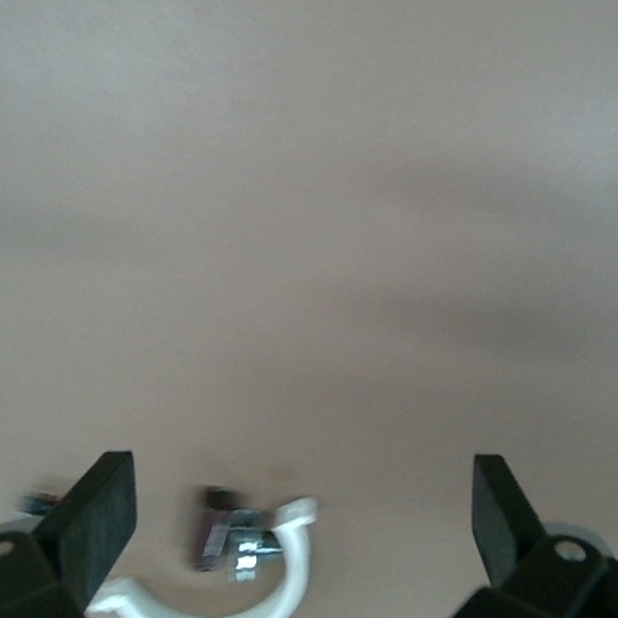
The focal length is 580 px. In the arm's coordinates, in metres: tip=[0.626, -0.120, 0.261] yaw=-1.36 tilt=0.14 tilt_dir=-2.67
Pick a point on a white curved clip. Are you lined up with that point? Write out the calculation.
White curved clip: at (122, 596)
Spot straight below the gripper: (312, 274)
Gap right in the picture ~ -0.169 m
Gap up in the picture ~ -0.275 m
Picture right, in the arm's axes = (cos(yaw), sin(yaw)) = (cos(-1.36), sin(-1.36)) = (0.209, -0.978)
Picture up, in the arm's axes = (-sin(yaw), cos(yaw)) = (0.978, 0.209)
Move = gap right * picture right + gap up * picture up = -0.169 * (0.209, -0.978) + (-0.275) * (0.978, 0.209) = (-0.304, 0.108) m
Target = tip + move = (0.626, -0.120) + (-0.304, 0.108) = (0.322, -0.012) m
Length of the move = sqrt((-0.304)**2 + 0.108**2) = 0.323 m
Lined up (within 0.02 m)? 0.323 >= 0.02, so no
